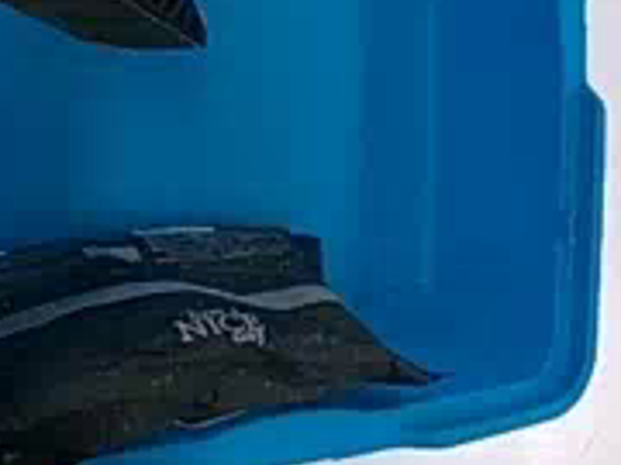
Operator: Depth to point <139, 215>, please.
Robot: Looks like 259 millimeters.
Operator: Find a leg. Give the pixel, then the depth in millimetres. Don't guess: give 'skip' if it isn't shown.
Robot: skip
